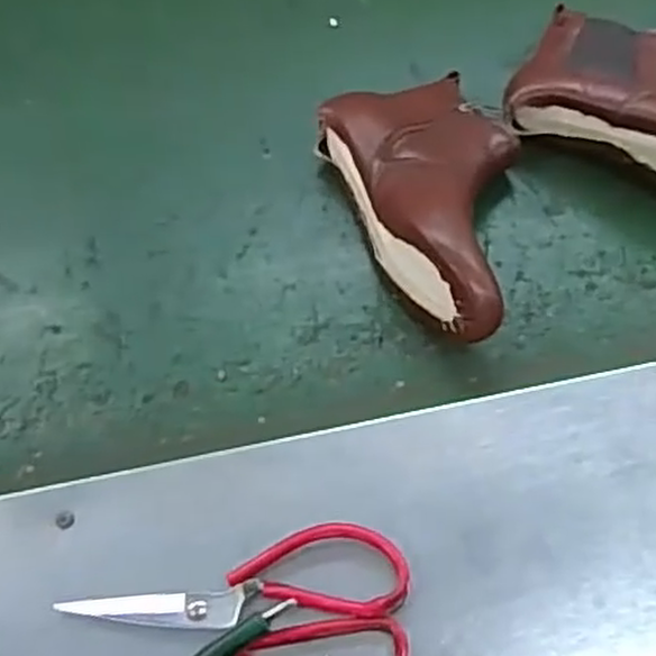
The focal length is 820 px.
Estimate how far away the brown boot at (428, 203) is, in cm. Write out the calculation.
Edges: (352, 91), (483, 339)
Physical size ≈ 22.1 cm
Size in the image = √((483 − 352)² + (339 − 91)²) = 280 px
Distance = focal length × physical size / size in the image = 820 × 22.1 / 280 = 64.7 cm
